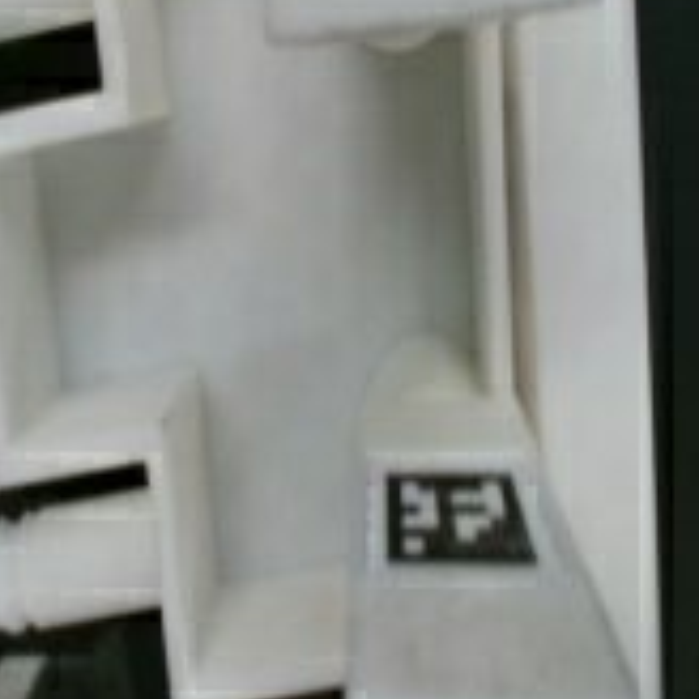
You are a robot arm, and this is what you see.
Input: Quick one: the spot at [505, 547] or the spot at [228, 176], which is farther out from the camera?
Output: The spot at [228, 176]
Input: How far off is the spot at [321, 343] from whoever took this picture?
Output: 156 mm
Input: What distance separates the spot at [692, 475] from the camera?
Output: 157 mm
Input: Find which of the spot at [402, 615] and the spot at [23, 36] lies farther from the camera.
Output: The spot at [23, 36]
